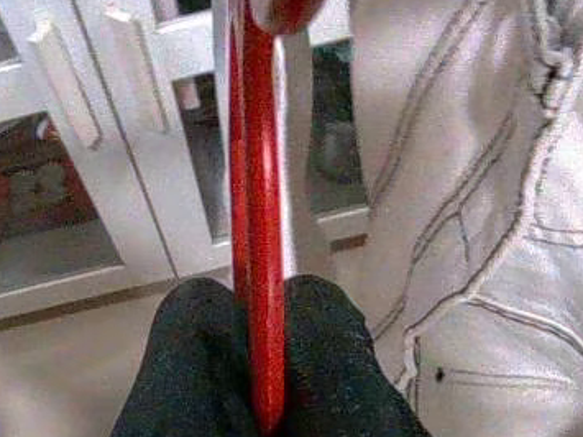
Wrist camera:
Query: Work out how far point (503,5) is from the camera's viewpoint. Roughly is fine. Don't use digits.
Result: One hundred eighty-one millimetres
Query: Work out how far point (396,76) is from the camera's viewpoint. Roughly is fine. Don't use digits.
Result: Two hundred seventeen millimetres
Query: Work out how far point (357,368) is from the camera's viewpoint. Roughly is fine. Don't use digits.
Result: Sixty-nine millimetres
